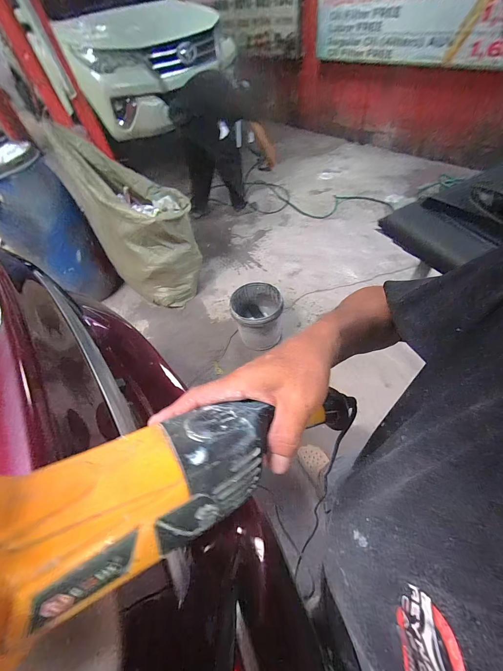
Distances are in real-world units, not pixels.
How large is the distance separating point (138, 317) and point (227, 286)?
0.656 m

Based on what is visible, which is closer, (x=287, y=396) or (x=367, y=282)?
(x=287, y=396)

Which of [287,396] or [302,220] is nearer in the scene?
[287,396]

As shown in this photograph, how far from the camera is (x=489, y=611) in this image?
0.506ft

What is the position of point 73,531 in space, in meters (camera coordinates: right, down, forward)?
(-0.094, 0.104, 0.146)

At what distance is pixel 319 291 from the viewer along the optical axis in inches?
75.88

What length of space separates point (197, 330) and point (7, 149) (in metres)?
1.277

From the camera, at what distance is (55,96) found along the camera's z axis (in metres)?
1.373

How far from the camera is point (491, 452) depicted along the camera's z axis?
0.592 feet

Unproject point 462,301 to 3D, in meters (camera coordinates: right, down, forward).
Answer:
(0.210, -0.034, 0.274)

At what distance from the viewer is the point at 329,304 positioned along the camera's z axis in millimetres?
1838

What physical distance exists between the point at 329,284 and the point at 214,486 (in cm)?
193.4

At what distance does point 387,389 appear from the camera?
56.86 inches

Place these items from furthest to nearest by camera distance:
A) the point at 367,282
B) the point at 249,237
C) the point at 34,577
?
the point at 249,237 → the point at 367,282 → the point at 34,577

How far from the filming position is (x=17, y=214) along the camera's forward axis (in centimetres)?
141.5

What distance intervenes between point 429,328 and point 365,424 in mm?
1228

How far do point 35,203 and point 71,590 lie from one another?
1.830 metres

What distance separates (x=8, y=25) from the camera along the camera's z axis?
120.3cm

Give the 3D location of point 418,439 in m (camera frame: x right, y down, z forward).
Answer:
(0.157, 0.098, 0.260)

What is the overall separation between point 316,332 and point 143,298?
1.929 m

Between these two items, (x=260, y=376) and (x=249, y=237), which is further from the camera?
(x=249, y=237)

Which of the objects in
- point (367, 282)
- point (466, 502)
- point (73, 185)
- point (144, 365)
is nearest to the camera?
point (466, 502)

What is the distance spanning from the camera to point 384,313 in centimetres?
33.1
